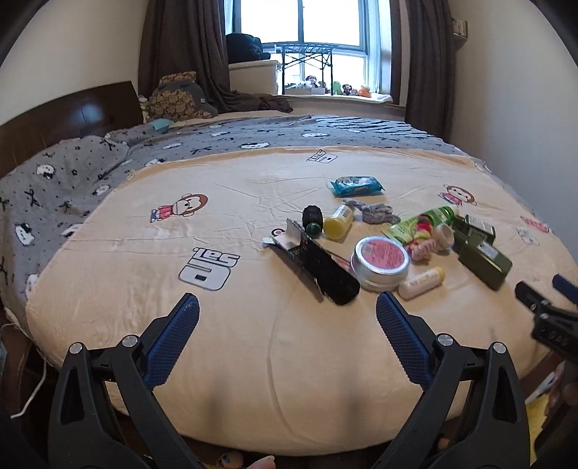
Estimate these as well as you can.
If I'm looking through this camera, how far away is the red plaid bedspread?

I don't see the red plaid bedspread anywhere in the frame.

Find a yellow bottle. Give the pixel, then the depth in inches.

(337, 221), 10.9 inches

